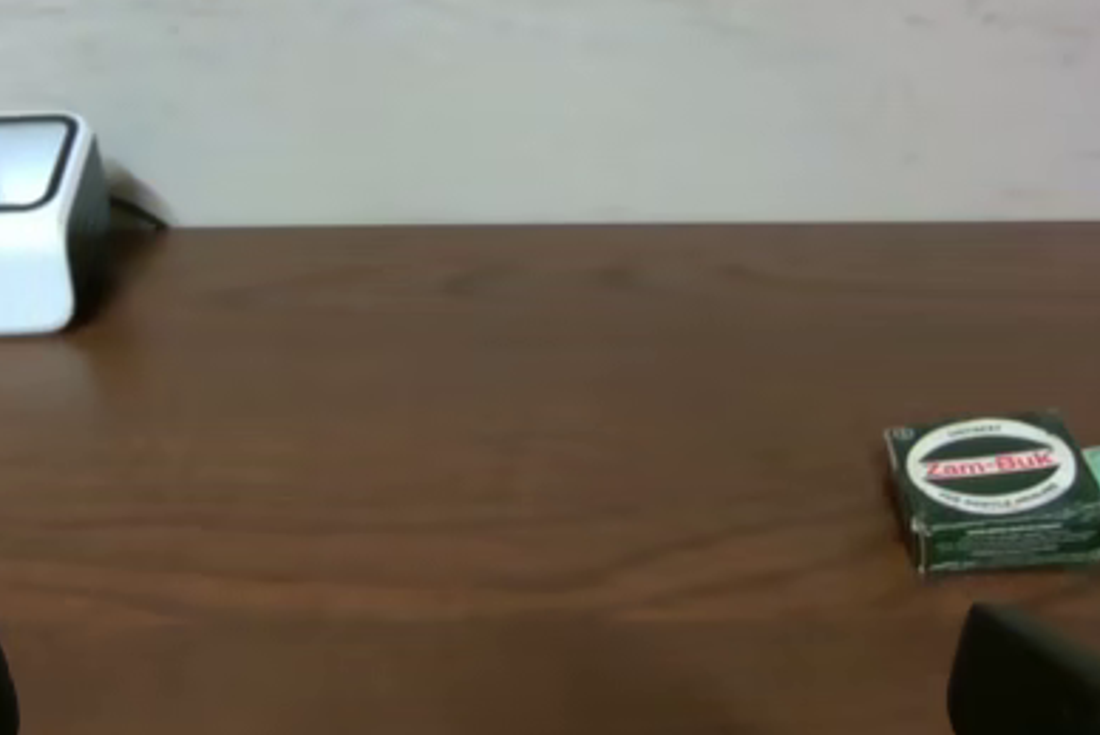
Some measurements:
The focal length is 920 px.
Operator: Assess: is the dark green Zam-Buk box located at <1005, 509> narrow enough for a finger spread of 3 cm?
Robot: no
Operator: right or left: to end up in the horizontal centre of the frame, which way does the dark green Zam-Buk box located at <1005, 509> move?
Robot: left
